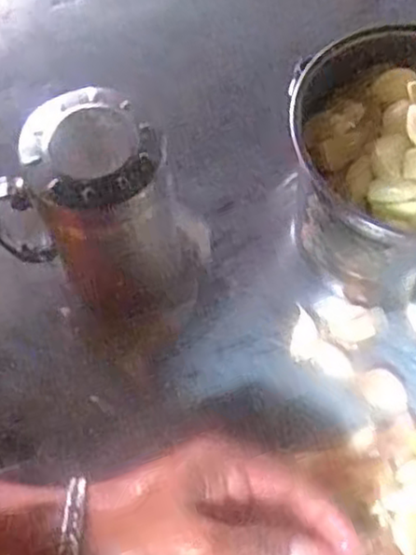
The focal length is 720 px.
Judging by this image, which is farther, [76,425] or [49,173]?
[76,425]

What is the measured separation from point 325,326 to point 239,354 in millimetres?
59

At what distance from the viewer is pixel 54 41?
1.854 feet

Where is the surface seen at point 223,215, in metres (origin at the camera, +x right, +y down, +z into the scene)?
(0.011, -0.044, 0.505)

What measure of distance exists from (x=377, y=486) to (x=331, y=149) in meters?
0.197

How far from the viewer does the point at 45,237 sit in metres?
0.475

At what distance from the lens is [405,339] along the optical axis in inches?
18.18

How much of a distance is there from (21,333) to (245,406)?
153mm

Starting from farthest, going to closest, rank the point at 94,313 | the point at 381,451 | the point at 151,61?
1. the point at 151,61
2. the point at 94,313
3. the point at 381,451

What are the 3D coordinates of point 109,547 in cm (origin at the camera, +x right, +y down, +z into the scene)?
(-4.4, 12.0, 33.8)

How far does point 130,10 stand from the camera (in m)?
0.581

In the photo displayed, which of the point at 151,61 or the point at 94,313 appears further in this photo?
the point at 151,61

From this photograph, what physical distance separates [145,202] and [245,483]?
148 millimetres

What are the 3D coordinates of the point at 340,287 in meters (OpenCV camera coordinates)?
(0.086, 0.006, 0.467)

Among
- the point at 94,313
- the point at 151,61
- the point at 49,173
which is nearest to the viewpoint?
the point at 49,173

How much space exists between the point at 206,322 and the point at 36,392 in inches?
4.58

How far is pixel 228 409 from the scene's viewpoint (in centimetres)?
45.7

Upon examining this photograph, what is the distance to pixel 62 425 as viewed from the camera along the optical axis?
1.514 feet

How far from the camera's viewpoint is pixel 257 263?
494 mm

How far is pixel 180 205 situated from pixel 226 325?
3.59 inches

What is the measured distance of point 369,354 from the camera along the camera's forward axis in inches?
18.15

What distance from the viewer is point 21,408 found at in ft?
1.537

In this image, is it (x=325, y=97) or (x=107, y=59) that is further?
(x=107, y=59)
